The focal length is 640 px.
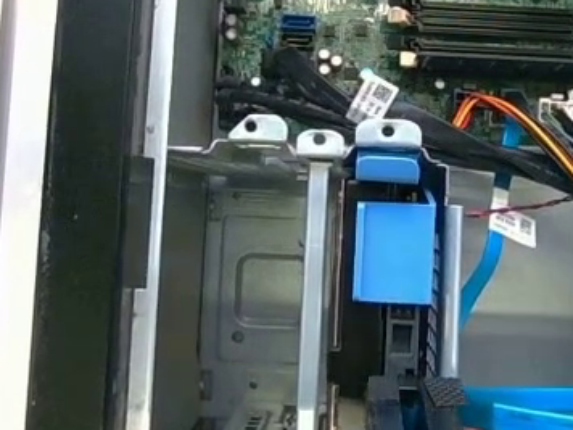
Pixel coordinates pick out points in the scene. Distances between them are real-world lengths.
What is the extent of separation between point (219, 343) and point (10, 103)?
16.3cm

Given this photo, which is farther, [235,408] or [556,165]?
[235,408]

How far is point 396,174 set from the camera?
0.547 feet

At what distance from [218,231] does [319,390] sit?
16.6 cm

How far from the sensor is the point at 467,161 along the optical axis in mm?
249

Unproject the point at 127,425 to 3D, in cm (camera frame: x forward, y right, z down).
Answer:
(16.3, -3.7, 5.0)

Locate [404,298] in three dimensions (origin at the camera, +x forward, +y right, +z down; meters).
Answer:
(0.166, 0.031, 0.022)

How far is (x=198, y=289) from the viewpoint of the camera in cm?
31.3

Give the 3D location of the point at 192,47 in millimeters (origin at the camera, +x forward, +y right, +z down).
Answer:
(251, -36, -65)

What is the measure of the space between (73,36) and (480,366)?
25.2 centimetres

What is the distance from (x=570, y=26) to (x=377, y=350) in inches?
8.03

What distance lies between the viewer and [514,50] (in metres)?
0.285

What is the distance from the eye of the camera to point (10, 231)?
0.343 meters

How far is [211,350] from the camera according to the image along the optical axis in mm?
327

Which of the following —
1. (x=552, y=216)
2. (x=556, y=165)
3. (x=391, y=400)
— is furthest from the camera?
(x=552, y=216)

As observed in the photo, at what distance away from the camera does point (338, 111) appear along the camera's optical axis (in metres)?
0.250

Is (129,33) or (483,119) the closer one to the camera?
(129,33)

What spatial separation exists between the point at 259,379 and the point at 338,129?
14.0cm

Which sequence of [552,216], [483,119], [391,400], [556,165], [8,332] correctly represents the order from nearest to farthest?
1. [391,400]
2. [556,165]
3. [483,119]
4. [552,216]
5. [8,332]

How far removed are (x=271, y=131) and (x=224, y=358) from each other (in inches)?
7.32

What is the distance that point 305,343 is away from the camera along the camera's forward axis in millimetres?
172

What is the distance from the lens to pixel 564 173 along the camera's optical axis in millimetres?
252

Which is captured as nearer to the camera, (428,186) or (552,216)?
(428,186)
